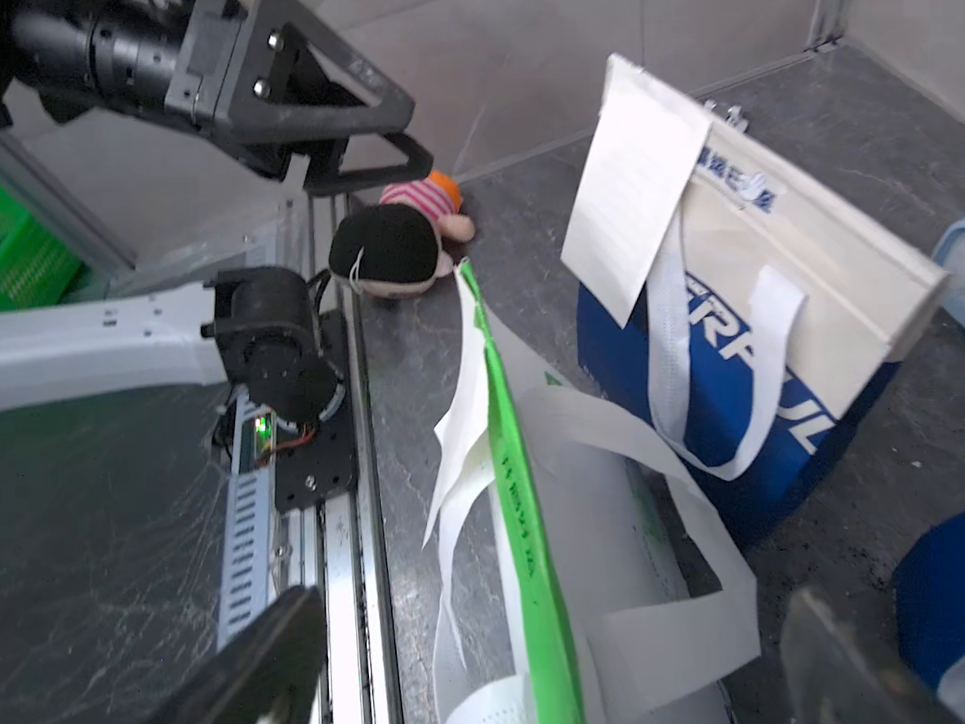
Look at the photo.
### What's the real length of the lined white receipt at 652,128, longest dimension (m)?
Somewhere around 0.139 metres.

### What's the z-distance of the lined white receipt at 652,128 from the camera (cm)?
Close to 29.8 centimetres.

